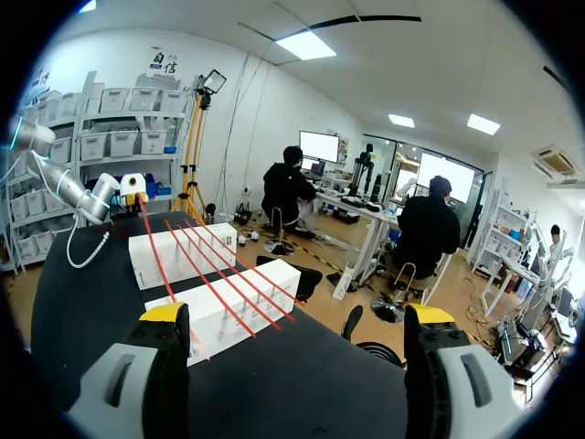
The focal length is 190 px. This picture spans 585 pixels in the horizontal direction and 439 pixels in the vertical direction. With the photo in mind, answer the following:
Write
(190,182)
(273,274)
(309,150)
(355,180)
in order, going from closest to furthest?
(273,274) < (190,182) < (309,150) < (355,180)

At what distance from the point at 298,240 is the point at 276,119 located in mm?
2065

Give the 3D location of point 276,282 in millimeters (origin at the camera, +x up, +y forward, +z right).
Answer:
(-100, 321, -36)

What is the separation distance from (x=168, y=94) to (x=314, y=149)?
193.3 centimetres

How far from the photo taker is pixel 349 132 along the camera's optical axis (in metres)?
4.857

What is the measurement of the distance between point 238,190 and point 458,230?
9.432 feet

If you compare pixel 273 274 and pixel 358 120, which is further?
pixel 358 120

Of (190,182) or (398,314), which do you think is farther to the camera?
(190,182)

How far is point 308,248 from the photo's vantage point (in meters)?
2.464

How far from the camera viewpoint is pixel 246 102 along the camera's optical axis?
7.844 feet

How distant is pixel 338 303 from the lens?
1.556 meters

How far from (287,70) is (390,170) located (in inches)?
154.69

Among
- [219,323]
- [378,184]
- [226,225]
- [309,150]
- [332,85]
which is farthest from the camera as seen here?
[378,184]

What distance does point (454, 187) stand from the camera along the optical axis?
137.1cm

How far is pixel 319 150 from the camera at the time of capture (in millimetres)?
2414

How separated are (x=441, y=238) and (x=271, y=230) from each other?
213.0 centimetres

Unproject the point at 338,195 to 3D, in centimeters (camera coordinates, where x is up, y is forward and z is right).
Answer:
(29.7, 196.2, 42.9)

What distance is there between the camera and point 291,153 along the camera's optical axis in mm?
1973

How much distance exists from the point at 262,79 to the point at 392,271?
3132 mm

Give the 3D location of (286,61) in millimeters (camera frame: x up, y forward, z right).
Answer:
(2534, 2220, -169)

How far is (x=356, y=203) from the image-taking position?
1.795 meters

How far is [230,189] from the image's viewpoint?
280.6 centimetres

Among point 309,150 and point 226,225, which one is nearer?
point 226,225
